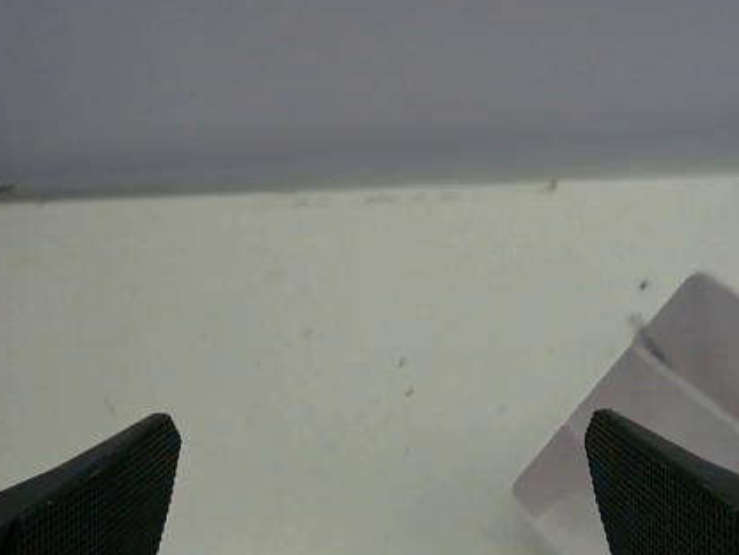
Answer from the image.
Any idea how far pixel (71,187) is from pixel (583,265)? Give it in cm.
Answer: I get 59.9 centimetres.
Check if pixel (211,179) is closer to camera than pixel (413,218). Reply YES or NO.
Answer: NO
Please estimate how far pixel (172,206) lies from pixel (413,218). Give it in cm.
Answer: I get 26.6 centimetres.
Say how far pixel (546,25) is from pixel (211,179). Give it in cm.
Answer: Close to 38.0 centimetres.
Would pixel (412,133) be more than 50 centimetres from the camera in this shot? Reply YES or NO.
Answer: YES
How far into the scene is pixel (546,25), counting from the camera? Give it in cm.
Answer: Looks like 52.2 centimetres.
